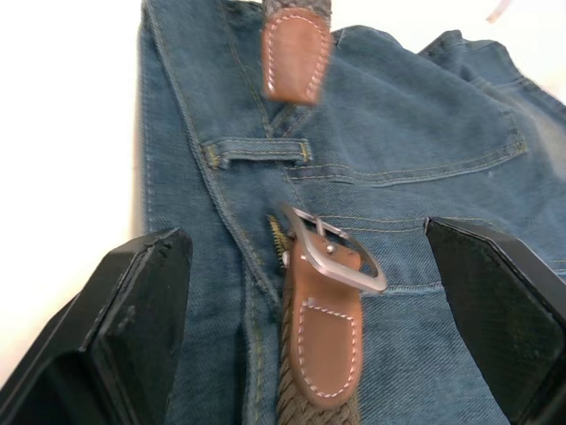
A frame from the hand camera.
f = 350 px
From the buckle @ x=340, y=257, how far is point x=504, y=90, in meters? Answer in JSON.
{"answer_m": 0.356}
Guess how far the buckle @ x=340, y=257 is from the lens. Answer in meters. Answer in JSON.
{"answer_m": 0.132}
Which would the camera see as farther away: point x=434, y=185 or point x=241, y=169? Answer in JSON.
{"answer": "point x=434, y=185"}
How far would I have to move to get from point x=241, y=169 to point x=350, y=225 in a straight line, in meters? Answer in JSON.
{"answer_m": 0.059}
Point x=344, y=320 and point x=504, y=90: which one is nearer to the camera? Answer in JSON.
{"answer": "point x=344, y=320"}
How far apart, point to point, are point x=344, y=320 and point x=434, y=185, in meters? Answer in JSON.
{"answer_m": 0.139}
